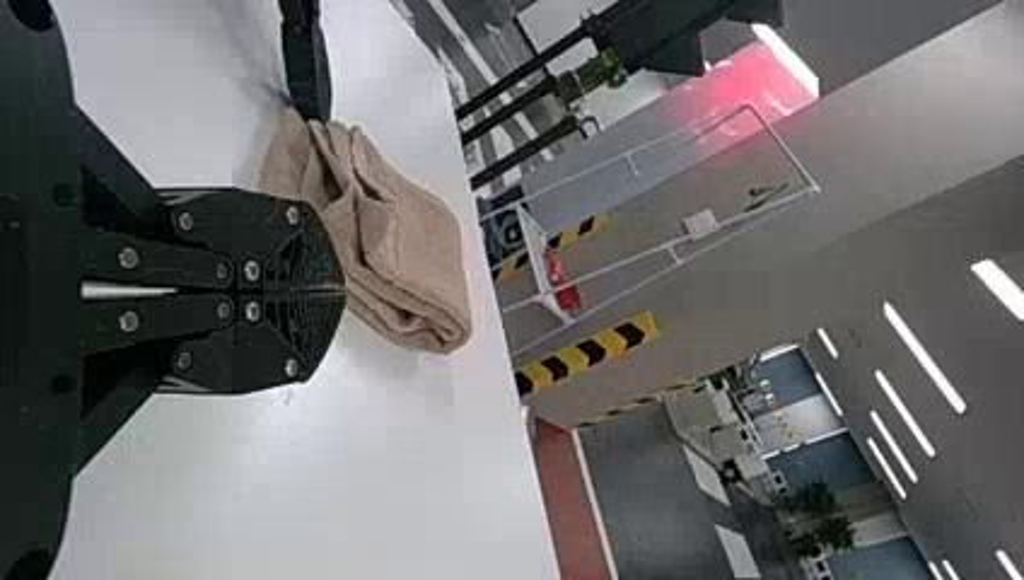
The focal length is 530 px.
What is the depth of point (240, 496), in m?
0.271
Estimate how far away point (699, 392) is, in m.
6.762
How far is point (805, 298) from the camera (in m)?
2.321
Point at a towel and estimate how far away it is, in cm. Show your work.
Position in the image: (416, 279)
Edge pixels: (269, 145), (469, 320)
Size in the image = √((469 - 269)² + (320 - 145)²) = 266 px
Actual size ≈ 22.1 cm
Distance from the camera = focal length · actual size / size in the image = 530 · 22.1 / 266 = 44.0 cm
